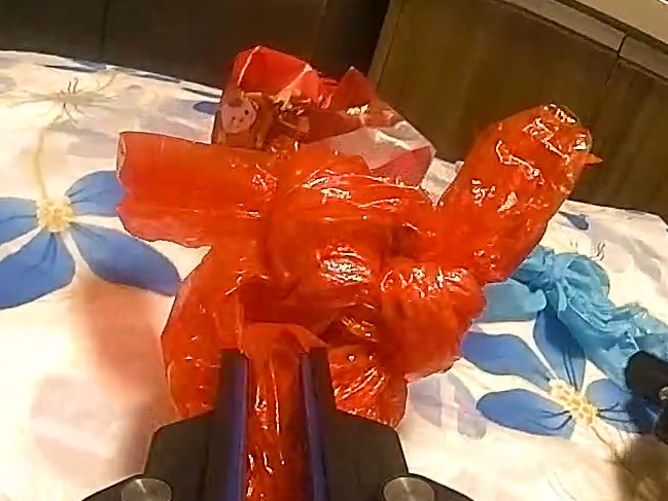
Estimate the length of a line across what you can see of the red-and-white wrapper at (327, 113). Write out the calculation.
Actual size: about 7.5 cm
Opposite edges: (224, 92), (419, 133)
Size in the image = sqrt((419 - 224)^2 + (133 - 92)^2) = 199 px
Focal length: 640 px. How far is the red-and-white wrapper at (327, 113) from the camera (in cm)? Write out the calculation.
Depth = focal length * actual size / size in the image = 640 * 7.5 / 199 = 24.1 cm
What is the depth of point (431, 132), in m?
0.87
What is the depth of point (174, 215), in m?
0.15
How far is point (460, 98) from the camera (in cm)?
83.1
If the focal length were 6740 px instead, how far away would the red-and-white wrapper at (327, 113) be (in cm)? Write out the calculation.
Depth = focal length * actual size / size in the image = 6740 * 7.5 / 199 = 254.0 cm
